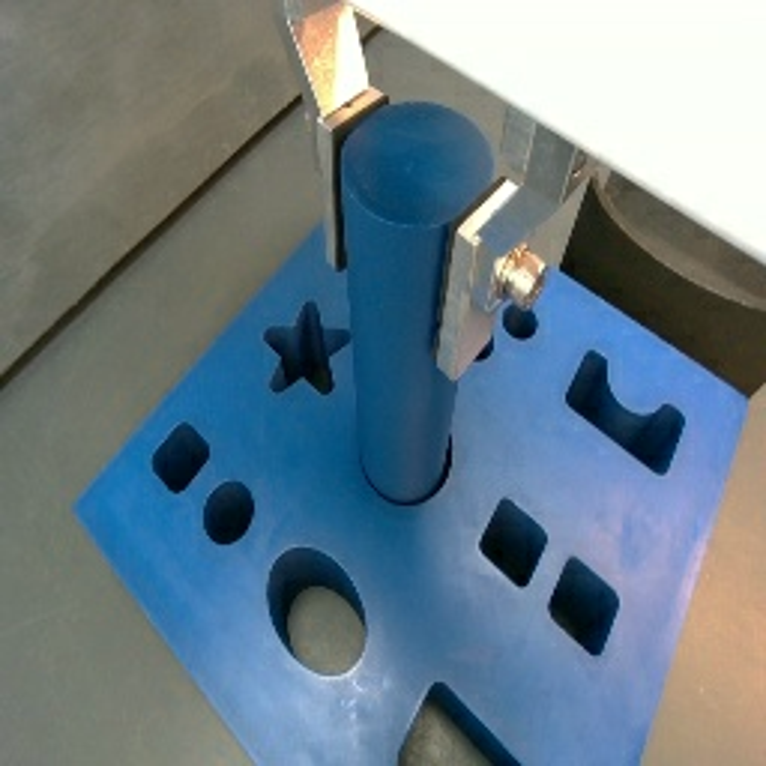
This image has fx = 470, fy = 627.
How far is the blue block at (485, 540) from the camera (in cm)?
20.2
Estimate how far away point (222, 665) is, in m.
0.18
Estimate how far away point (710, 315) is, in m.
0.25
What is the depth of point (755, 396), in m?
0.28
